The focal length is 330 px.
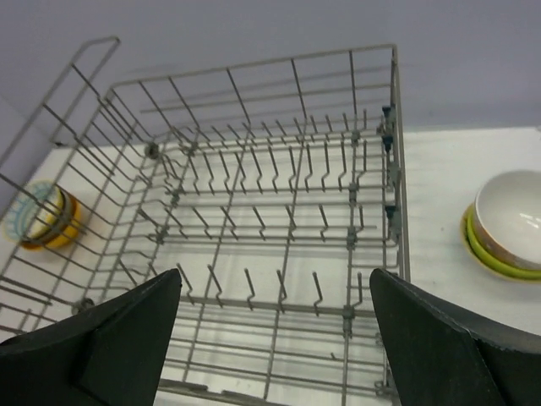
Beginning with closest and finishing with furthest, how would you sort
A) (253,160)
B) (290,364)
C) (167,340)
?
(167,340), (290,364), (253,160)

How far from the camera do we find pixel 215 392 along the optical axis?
41.1 centimetres

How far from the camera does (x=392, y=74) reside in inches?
18.77

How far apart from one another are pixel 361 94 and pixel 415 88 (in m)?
0.084

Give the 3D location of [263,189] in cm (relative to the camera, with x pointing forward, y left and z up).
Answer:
(54.5, 2.3, 3.0)

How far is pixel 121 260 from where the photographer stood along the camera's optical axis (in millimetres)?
557

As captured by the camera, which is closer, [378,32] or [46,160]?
[378,32]

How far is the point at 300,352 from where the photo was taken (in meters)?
0.407

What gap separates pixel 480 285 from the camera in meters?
0.391

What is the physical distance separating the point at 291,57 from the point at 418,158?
250 millimetres

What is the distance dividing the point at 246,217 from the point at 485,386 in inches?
18.58

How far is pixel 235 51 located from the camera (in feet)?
1.757

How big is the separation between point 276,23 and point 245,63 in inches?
3.51

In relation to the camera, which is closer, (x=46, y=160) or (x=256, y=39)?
(x=256, y=39)

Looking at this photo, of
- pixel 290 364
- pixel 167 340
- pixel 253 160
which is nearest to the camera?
pixel 167 340

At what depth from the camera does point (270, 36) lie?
50.2cm

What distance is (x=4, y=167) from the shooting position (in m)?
0.759

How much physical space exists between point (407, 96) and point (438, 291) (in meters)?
0.317

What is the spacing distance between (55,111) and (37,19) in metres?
0.248

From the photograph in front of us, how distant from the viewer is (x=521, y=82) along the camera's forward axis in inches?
19.13

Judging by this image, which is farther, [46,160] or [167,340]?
[46,160]

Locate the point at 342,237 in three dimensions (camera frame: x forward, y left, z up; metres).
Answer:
(0.467, -0.092, -0.041)

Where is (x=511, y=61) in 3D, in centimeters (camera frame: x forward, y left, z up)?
(46.4, -33.1, 20.7)
